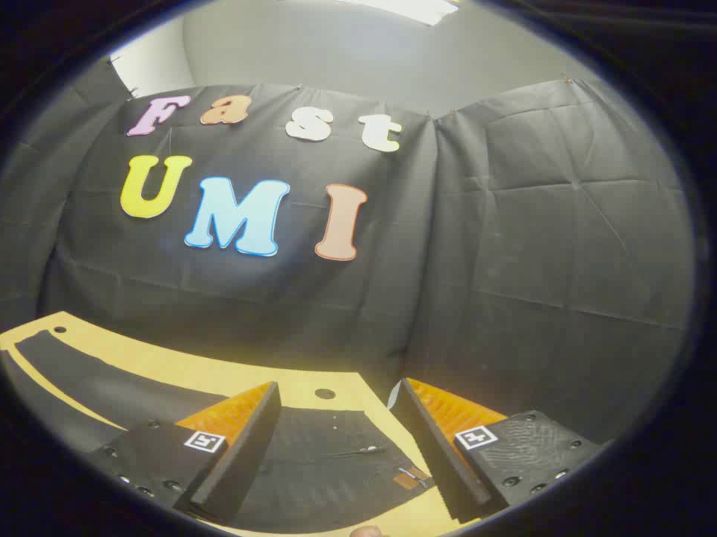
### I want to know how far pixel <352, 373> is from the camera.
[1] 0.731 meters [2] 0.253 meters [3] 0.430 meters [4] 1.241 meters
1

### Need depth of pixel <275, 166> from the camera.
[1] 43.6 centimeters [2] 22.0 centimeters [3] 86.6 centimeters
3

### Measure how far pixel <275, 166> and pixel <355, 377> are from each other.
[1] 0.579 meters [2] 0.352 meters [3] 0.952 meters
3

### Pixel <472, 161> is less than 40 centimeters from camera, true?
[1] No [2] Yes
1

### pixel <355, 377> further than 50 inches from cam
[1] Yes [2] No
2

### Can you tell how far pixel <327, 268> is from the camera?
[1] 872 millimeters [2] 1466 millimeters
1

